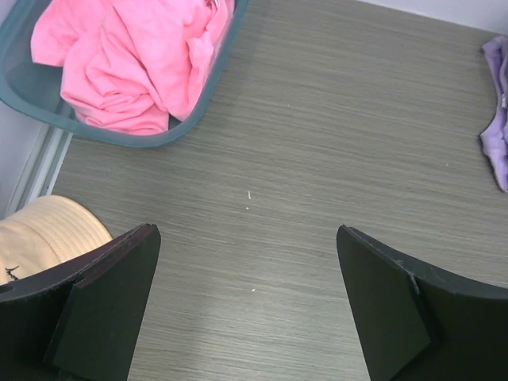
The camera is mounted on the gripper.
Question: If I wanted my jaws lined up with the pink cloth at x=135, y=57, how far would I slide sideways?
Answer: 0.141 m left to line up with the pink cloth at x=135, y=57.

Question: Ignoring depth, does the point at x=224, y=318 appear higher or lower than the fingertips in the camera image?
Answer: The point at x=224, y=318 is lower in the camera image.

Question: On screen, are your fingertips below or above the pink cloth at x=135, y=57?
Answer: In the picture, the fingertips are below the pink cloth at x=135, y=57.

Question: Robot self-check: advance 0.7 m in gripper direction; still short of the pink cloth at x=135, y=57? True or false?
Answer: False

